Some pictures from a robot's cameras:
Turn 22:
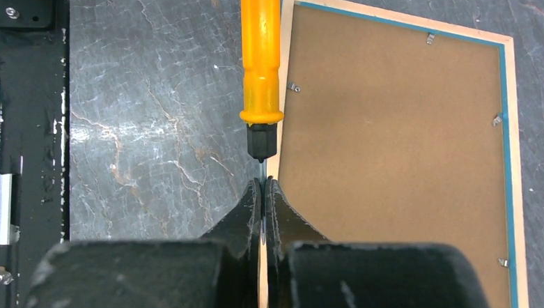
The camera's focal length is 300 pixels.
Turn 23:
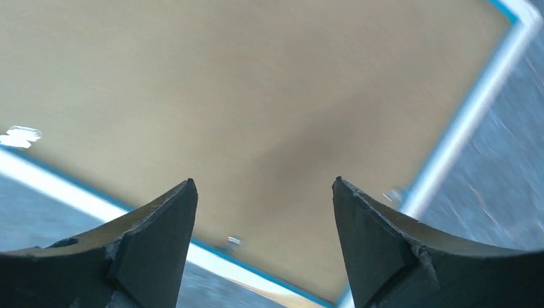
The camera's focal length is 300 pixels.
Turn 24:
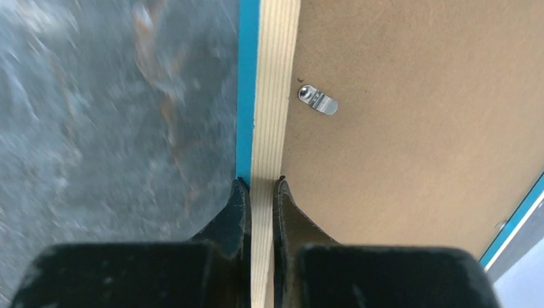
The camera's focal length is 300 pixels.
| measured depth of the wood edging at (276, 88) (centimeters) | 12 |
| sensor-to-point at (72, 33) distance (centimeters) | 10 |
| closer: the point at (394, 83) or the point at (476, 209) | point at (394, 83) |
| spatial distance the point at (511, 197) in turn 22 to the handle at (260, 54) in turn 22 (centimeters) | 44 |
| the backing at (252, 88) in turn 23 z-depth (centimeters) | 24 |
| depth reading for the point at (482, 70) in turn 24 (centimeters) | 18 |
